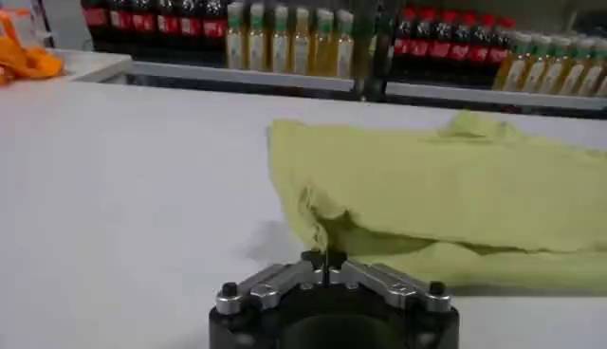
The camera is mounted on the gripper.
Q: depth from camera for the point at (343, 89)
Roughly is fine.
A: About 108cm.
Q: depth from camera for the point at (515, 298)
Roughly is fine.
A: About 22cm.
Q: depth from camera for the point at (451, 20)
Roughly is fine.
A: About 104cm.
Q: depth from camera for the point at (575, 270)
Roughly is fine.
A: About 23cm.
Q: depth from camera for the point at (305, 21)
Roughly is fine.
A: About 100cm.
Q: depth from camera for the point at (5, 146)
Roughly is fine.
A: About 33cm.
